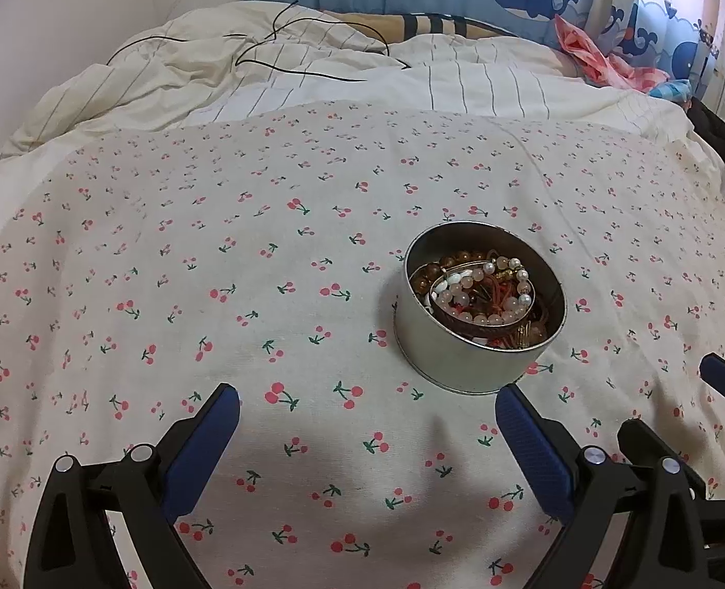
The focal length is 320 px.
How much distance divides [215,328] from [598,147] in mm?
524

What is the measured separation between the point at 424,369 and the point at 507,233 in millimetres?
105

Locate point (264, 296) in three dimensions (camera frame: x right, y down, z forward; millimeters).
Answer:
(-64, 1, 202)

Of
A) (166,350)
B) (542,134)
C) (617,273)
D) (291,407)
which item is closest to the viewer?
(291,407)

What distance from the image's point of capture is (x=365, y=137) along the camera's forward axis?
341 millimetres

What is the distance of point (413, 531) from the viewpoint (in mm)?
120

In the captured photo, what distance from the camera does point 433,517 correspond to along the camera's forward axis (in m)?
0.123

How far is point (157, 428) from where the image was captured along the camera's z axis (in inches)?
5.90

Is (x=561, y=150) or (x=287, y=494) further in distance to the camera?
(x=561, y=150)

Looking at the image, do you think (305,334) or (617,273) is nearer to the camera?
(305,334)

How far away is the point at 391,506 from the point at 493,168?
1.066 ft

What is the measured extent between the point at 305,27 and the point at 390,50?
0.229 metres

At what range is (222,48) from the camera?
0.472 m

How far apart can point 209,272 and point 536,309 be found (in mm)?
221

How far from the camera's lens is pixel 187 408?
6.26 inches

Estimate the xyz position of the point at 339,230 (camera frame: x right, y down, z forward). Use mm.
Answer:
(-18, -50, 244)

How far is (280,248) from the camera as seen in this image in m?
0.223

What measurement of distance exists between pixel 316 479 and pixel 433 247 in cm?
15.0

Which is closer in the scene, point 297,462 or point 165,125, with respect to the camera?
point 297,462

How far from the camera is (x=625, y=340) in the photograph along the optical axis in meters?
0.175

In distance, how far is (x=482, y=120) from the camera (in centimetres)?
39.6

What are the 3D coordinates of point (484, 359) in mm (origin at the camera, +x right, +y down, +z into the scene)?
(59, 31, 143)

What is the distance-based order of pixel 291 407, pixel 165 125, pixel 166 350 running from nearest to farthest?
1. pixel 291 407
2. pixel 166 350
3. pixel 165 125
